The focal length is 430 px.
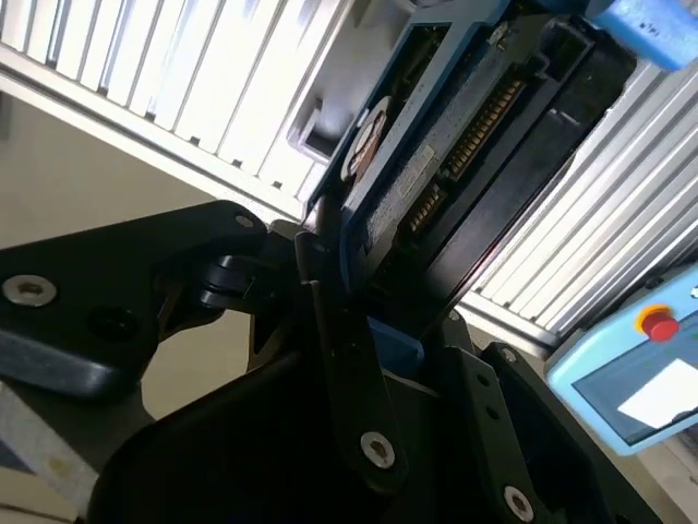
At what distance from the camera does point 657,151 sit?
0.382 m

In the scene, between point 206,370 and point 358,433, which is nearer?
point 358,433

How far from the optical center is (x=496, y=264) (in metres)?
0.443

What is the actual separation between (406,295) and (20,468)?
0.272 ft

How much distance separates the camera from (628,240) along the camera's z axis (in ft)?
1.406

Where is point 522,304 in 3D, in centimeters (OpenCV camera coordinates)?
(19.1, 4.8, 46.8)

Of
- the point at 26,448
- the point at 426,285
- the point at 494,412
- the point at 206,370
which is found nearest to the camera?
the point at 26,448

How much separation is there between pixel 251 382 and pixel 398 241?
0.052 metres

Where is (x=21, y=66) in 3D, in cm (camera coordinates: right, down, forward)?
(-26.7, -15.8, 35.0)

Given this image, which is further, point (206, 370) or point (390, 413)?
point (206, 370)

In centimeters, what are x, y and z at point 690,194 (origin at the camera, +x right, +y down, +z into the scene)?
(32.5, -6.1, 40.4)

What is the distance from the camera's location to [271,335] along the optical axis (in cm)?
10.6

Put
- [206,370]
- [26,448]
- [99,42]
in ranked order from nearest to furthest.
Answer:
[26,448] → [99,42] → [206,370]

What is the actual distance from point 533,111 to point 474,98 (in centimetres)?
1.6

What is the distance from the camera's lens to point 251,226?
0.363 feet

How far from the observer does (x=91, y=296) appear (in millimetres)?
70

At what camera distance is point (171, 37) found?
13.31 inches

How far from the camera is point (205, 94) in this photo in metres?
0.359

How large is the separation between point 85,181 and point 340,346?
1.420m

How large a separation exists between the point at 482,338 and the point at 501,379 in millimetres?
407

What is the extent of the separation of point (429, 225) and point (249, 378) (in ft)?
0.187

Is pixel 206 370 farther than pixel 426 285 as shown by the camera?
Yes

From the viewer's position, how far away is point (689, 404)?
0.503 m
